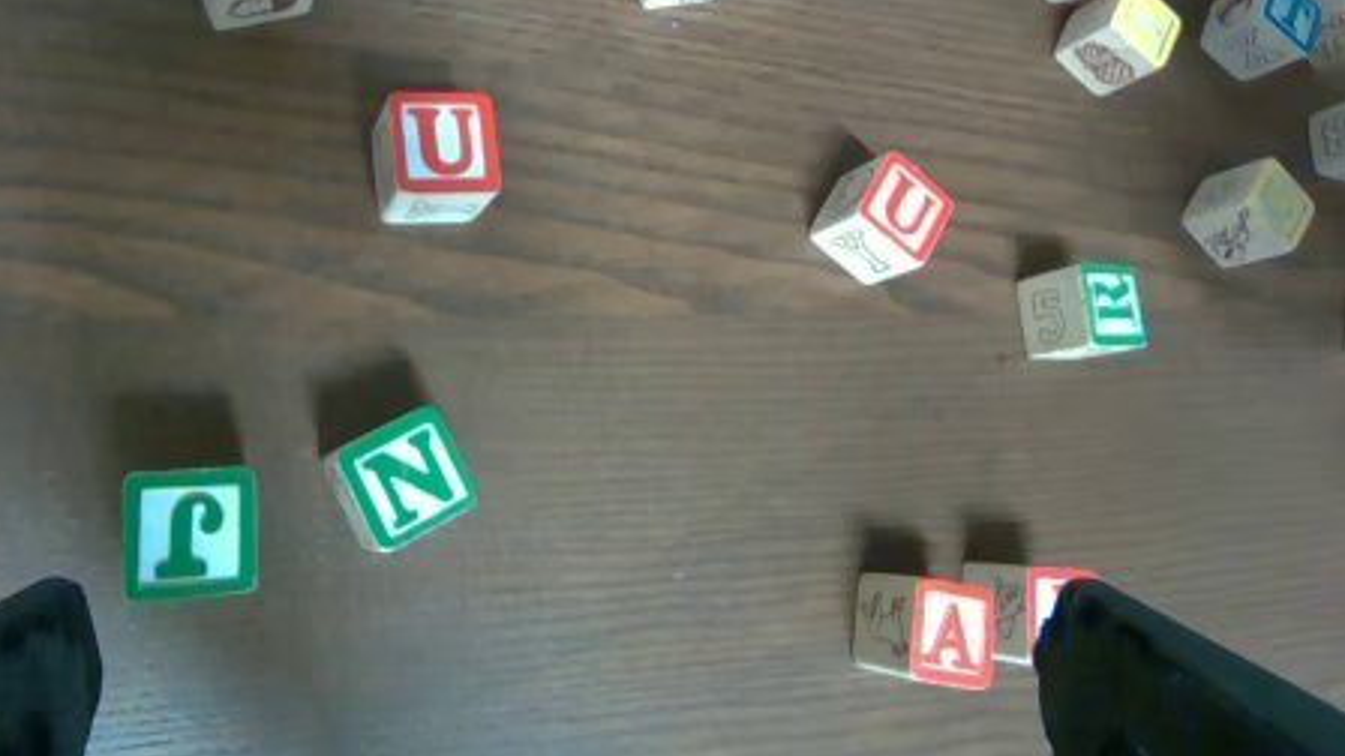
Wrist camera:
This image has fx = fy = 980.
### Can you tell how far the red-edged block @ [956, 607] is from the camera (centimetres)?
Its depth is about 30.0 centimetres.

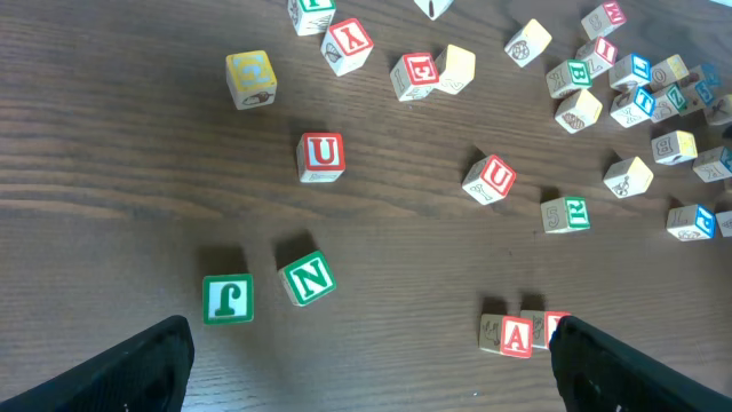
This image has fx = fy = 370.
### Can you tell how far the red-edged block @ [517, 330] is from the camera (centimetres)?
Its depth is about 30.2 centimetres.

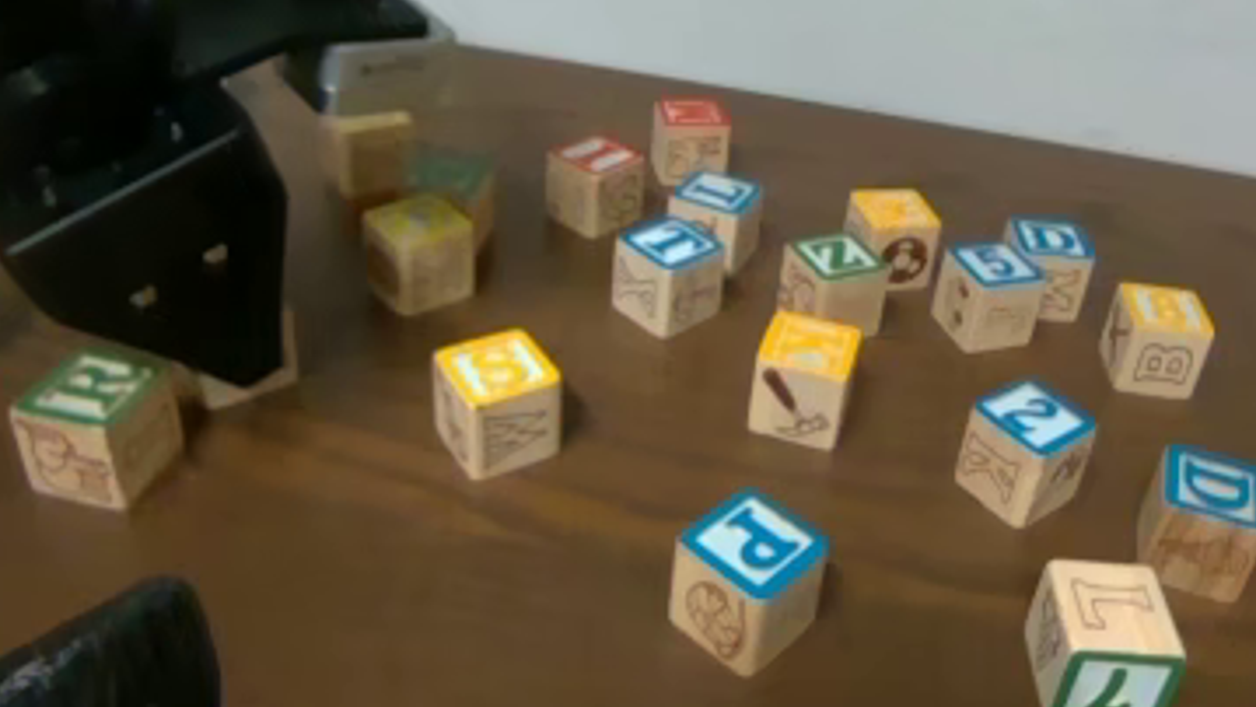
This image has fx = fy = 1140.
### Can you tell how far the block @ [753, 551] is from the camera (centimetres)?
Its depth is about 29.5 centimetres.

